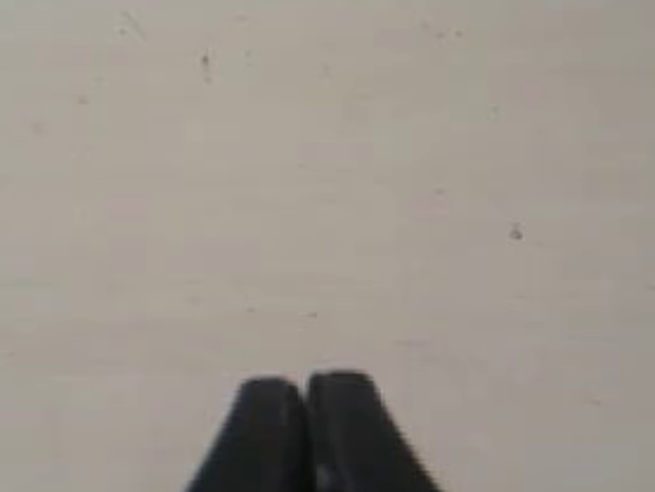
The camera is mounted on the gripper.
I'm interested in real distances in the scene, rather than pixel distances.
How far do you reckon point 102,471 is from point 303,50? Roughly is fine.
Approx. 24 cm
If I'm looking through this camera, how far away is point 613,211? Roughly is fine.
Approx. 42 cm
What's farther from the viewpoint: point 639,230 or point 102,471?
Point 639,230
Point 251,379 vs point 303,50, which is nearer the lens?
Point 251,379
